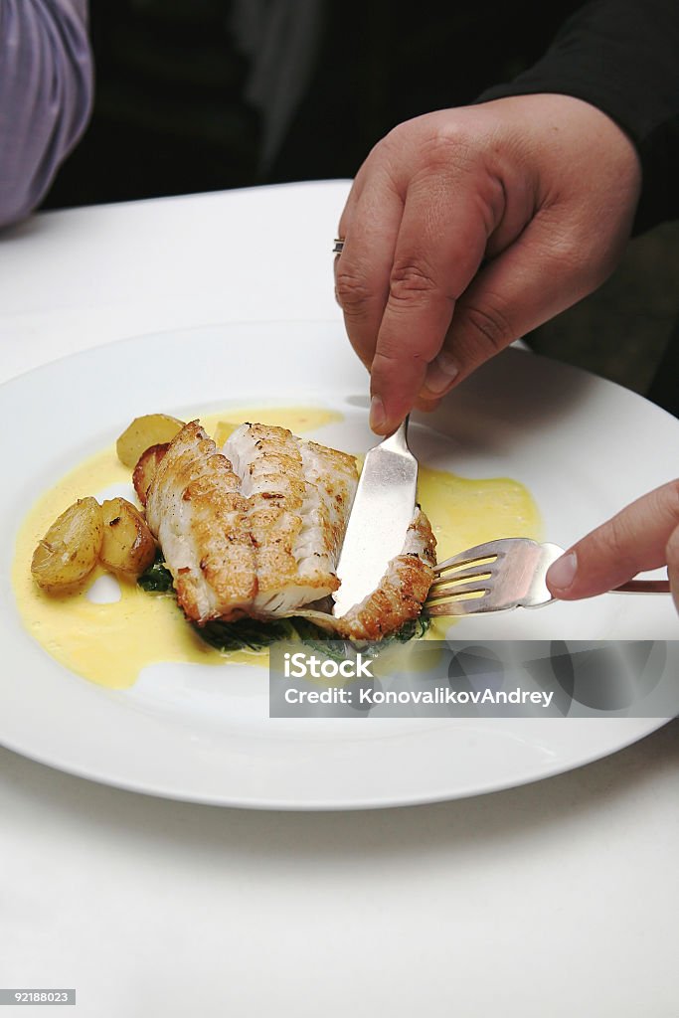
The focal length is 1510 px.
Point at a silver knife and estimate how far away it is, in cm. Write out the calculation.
Pixel: (378, 519)
Opposite edges: (345, 612), (407, 418)
Size in the image = √((407 − 345)² + (612 − 418)²) = 204 px
Physical size ≈ 9.1 cm
Depth = focal length × physical size / size in the image = 1510 × 9.1 / 204 = 67.4 cm
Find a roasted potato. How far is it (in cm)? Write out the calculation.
Pixel: (70, 547)
Opposite edges: (45, 590), (95, 500)
Size in the image = √((95 − 45)² + (590 − 500)²) = 103 px
Physical size ≈ 4.3 cm
Depth = focal length × physical size / size in the image = 1510 × 4.3 / 103 = 63.0 cm
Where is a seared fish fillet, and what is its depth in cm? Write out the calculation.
Pixel: (272, 533)
Opposite edges: (153, 477), (424, 599)
Size in the image = √((424 − 153)² + (599 − 477)²) = 297 px
Physical size ≈ 12.5 cm
Depth = focal length × physical size / size in the image = 1510 × 12.5 / 297 = 63.6 cm
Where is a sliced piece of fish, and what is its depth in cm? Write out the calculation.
Pixel: (390, 591)
Opposite edges: (343, 638), (434, 538)
Size in the image = √((434 − 343)² + (638 − 538)²) = 135 px
Physical size ≈ 5.6 cm
Depth = focal length × physical size / size in the image = 1510 × 5.6 / 135 = 62.6 cm
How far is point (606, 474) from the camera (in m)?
0.709
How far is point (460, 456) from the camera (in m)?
0.747
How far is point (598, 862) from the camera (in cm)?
54.6
